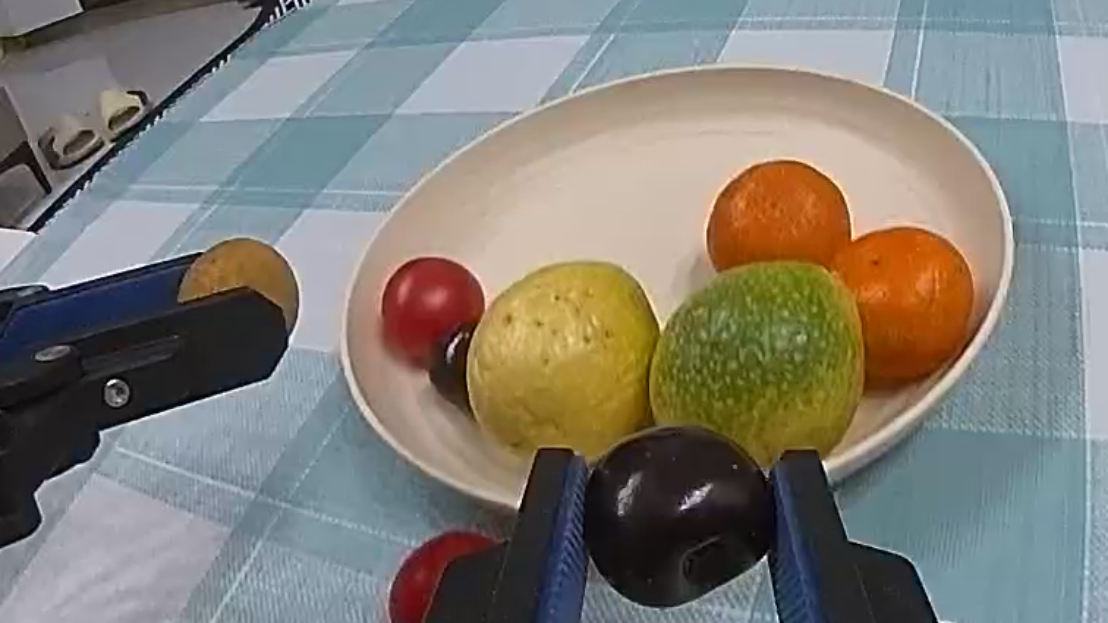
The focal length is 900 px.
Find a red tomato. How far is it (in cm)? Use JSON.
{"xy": [431, 296], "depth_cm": 25.2}
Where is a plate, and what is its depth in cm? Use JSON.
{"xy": [619, 170], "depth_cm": 32.6}
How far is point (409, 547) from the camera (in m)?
0.22
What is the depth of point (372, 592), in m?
0.21
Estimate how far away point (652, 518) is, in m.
0.11
